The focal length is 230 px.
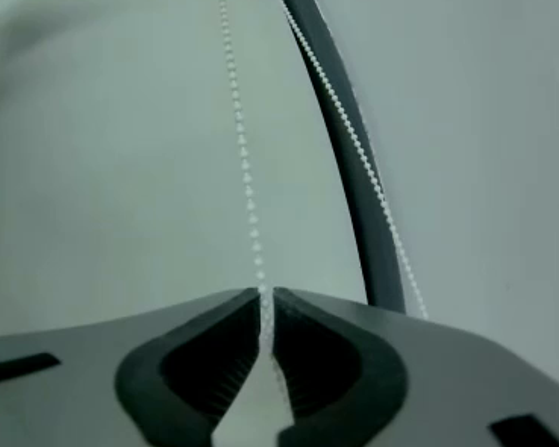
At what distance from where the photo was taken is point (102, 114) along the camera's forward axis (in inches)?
8.03

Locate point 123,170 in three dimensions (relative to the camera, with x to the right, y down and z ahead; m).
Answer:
(-0.170, -0.053, 0.212)

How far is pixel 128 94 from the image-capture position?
0.21 meters

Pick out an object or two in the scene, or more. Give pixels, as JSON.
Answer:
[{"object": "chain", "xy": [237, 97]}]

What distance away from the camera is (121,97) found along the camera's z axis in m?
0.21

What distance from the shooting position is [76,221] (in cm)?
20.7

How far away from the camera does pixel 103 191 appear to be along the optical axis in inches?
8.27

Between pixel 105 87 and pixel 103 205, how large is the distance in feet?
0.49

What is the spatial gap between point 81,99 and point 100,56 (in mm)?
66

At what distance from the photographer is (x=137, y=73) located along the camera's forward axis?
20.7 centimetres

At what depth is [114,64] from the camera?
0.660 feet

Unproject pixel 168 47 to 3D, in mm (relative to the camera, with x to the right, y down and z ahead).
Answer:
(-134, -210, 207)

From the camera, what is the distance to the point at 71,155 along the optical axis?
0.20 meters

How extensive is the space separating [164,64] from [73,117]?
0.14 metres

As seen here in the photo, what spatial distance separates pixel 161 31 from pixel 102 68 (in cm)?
9.3
